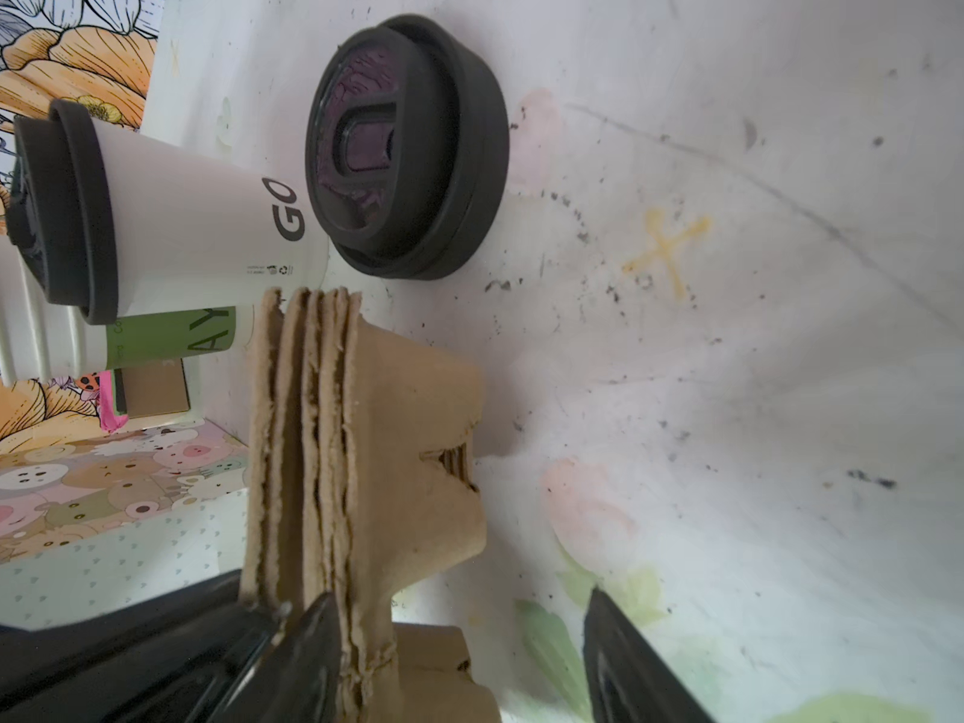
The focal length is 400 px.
### What lateral correction lines the TCP up with the black lid at <406, 152> in mm?
16mm left

### Along the gripper's pointing direction, how far is the fingertip plane from the black lid at <406, 152> in mm?
89mm

